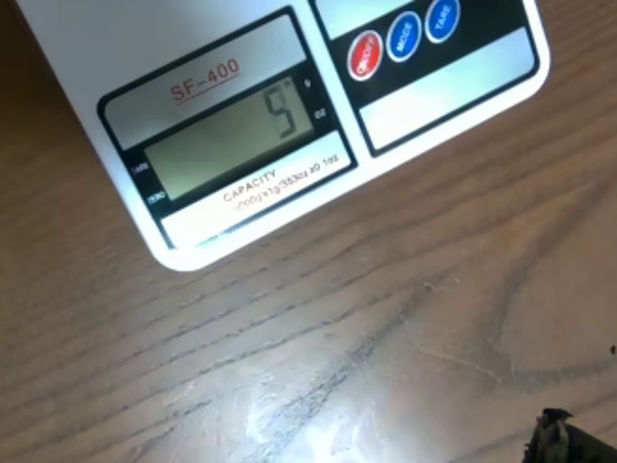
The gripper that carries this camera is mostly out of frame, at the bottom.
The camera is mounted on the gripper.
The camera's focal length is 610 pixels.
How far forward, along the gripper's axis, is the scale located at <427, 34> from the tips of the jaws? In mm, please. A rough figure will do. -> 137 millimetres
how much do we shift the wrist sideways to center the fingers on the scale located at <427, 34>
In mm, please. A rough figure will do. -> Right 60 millimetres
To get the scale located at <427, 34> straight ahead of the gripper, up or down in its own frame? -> Up
